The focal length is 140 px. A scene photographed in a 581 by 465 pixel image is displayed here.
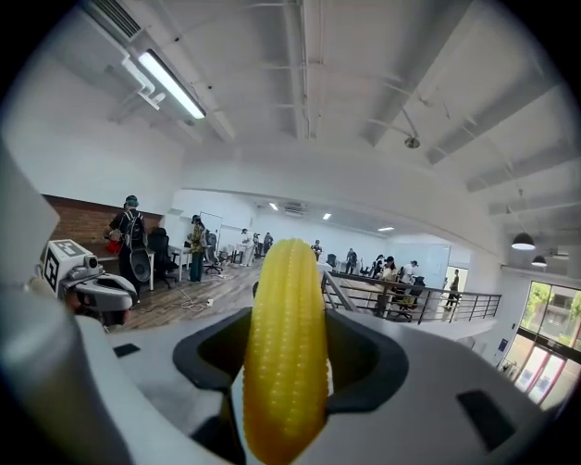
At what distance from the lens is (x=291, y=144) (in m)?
2.389

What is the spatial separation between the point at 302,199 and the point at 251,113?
1.759 m

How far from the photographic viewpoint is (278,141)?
94.94 inches

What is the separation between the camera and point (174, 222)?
2745 millimetres

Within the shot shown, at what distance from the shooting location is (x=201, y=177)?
2555 millimetres

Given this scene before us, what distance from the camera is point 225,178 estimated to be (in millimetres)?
2491

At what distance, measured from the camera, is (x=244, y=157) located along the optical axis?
97.05 inches

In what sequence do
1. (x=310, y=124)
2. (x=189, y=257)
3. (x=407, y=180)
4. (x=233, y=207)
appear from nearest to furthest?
(x=310, y=124) < (x=407, y=180) < (x=189, y=257) < (x=233, y=207)

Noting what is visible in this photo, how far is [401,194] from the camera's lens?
2.226 meters

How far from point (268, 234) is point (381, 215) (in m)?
4.419

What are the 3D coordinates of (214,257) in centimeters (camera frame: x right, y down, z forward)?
(-192.4, 60.8, 324.6)

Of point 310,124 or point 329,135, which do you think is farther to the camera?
point 329,135

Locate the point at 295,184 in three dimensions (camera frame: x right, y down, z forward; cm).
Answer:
(8.7, -82.9, 236.5)

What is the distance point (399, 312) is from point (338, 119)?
4183 millimetres

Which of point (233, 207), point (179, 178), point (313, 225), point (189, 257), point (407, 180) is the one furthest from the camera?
point (313, 225)

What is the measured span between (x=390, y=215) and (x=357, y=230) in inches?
145.35

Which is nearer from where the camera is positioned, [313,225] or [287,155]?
[287,155]

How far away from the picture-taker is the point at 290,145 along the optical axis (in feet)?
7.839

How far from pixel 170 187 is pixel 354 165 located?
3776 millimetres

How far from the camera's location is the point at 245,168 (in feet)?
8.057

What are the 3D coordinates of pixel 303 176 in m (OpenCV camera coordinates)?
(0.233, -0.982, 2.357)

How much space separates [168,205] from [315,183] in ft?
10.088

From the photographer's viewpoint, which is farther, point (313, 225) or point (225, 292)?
point (313, 225)
